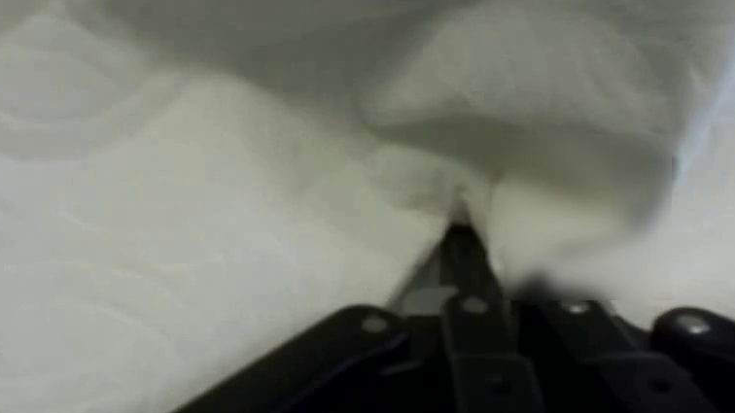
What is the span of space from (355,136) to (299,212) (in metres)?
0.022

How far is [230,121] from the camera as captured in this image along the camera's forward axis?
0.169 metres

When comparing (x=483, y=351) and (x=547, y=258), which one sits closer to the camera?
(x=483, y=351)

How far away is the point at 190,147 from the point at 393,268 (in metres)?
0.056

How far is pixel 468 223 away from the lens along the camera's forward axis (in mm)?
167

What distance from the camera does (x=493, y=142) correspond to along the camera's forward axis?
0.526 feet

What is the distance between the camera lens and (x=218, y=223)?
16.6 centimetres

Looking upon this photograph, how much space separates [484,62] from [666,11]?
0.037m

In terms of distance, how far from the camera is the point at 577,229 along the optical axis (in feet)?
0.528

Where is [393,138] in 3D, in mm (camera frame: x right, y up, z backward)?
(6, 16, -168)

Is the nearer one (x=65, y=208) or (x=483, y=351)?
(x=483, y=351)

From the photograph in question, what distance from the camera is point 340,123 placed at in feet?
0.558

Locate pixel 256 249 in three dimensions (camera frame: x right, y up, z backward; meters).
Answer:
(-0.026, -0.010, -0.166)

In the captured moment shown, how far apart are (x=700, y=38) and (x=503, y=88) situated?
0.040 m

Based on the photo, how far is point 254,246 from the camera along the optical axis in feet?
0.544

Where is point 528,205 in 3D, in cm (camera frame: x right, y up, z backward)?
(3.6, 0.0, -16.2)

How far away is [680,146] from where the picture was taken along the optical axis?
153 mm

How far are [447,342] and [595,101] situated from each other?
66 millimetres

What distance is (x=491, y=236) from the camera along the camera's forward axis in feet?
0.518

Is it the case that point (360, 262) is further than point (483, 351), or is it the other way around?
point (360, 262)

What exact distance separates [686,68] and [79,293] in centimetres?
13.8
